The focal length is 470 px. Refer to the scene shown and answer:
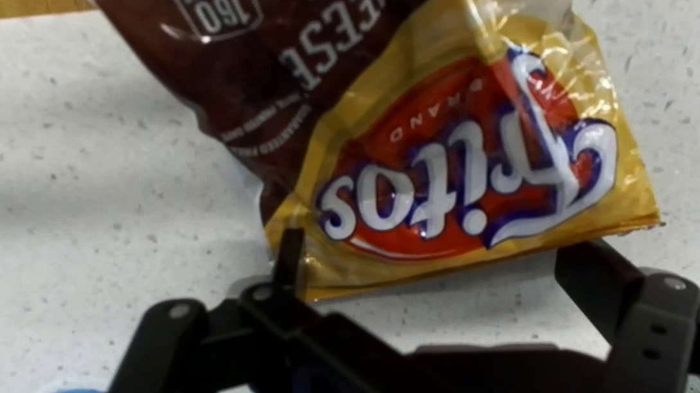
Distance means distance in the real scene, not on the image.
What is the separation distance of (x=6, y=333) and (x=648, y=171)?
0.238 meters

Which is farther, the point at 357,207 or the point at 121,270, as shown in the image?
the point at 121,270

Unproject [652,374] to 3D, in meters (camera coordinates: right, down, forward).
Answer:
(0.049, 0.029, 0.078)

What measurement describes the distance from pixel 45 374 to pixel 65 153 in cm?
9.8

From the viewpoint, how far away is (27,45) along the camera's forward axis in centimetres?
13.7

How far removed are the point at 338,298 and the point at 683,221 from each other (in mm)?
121

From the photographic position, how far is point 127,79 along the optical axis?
0.141 meters

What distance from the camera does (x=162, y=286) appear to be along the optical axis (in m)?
0.171

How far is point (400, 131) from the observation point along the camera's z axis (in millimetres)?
120

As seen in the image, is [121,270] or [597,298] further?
[121,270]

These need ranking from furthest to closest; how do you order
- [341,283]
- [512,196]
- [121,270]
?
[121,270], [341,283], [512,196]

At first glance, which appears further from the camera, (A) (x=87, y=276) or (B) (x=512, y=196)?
(A) (x=87, y=276)

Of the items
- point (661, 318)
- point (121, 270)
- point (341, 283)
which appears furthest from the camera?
point (121, 270)

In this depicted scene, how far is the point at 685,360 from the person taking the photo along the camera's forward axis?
0.270 feet

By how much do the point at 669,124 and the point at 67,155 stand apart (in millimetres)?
191

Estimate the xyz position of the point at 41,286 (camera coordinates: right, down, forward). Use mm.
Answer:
(-113, 33, 171)

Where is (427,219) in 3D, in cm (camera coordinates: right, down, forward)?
(2.1, 0.6, 12.8)

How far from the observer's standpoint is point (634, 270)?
0.124 meters

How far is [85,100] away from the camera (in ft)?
0.471

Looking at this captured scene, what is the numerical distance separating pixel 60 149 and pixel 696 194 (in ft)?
0.681

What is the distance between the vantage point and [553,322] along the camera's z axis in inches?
6.97

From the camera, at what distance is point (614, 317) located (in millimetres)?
128

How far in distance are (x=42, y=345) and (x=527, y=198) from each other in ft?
0.610
